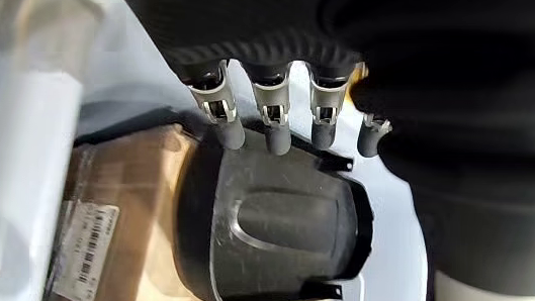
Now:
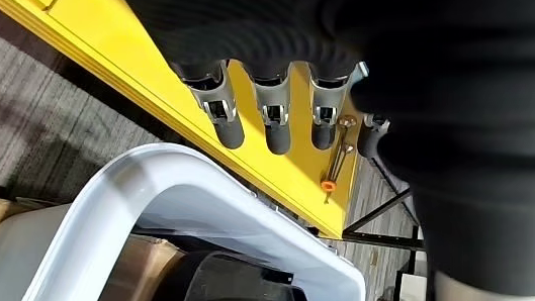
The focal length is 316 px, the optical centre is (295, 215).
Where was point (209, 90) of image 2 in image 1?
on the gripper
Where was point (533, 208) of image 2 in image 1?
on the gripper
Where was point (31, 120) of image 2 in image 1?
hidden
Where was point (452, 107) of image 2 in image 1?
on the gripper
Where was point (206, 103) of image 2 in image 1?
on the gripper
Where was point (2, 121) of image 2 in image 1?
hidden
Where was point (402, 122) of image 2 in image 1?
on the gripper
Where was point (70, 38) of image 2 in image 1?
out of view
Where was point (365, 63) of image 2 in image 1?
on the gripper
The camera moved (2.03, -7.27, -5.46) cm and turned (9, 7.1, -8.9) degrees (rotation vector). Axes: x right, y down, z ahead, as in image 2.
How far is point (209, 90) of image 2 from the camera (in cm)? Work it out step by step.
Same point in image 1: it moves with the camera, so can't triangulate
Depth ≈ 13.3 cm
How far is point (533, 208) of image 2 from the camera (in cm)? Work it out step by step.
Same point in image 1: it moves with the camera, so can't triangulate
Depth ≈ 4.8 cm
